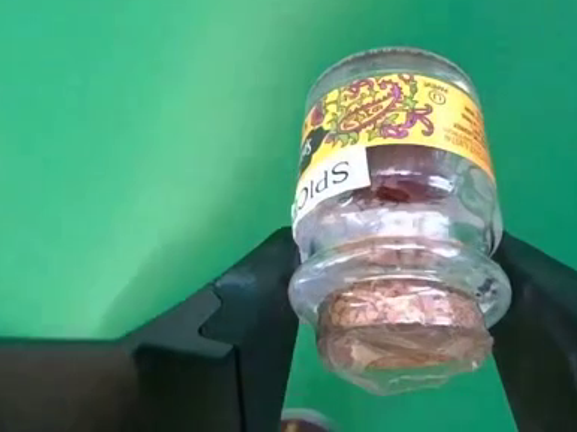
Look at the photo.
(1) Width across the stopper at pixel [401, 326], please. Use a full sentence.
Solution: To grasp the stopper at pixel [401, 326], the gripper must open about 2.7 centimetres.
